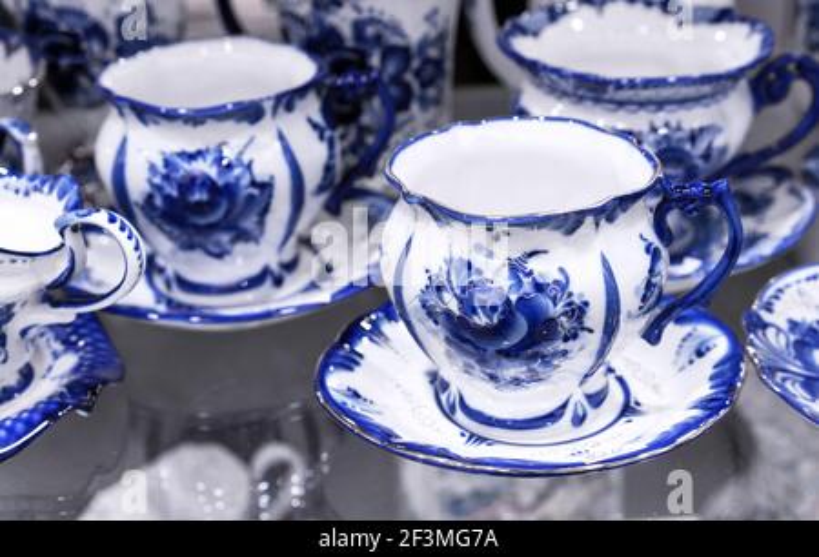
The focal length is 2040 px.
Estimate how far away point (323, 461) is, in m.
0.727
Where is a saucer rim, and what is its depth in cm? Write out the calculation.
Location: (532, 466)
Endpoints: (328, 412), (732, 408)
Apparent size = sqrt((732 - 328)**2 + (412 - 408)**2) = 404 px
Actual size ~ 13.4 cm
Depth = focal length * actual size / apparent size = 2040 * 13.4 / 404 = 67.7 cm
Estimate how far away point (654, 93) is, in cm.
75.9
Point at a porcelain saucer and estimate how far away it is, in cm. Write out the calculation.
Location: (634, 432)
Endpoints: (321, 403), (736, 395)
Apparent size = sqrt((736 - 321)**2 + (403 - 395)**2) = 415 px
Actual size ~ 14.4 cm
Depth = focal length * actual size / apparent size = 2040 * 14.4 / 415 = 70.8 cm
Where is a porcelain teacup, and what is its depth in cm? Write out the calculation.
Location: (535, 264)
Endpoints: (463, 425), (597, 130)
Apparent size = sqrt((597 - 463)**2 + (425 - 130)**2) = 324 px
Actual size ~ 10.8 cm
Depth = focal length * actual size / apparent size = 2040 * 10.8 / 324 = 68.0 cm
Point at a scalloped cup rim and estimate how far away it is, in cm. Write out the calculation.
Location: (515, 215)
Endpoints: (388, 175), (661, 168)
Apparent size = sqrt((661 - 388)**2 + (175 - 168)**2) = 273 px
Actual size ~ 8.7 cm
Depth = focal length * actual size / apparent size = 2040 * 8.7 / 273 = 65.0 cm
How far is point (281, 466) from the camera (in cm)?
72.3
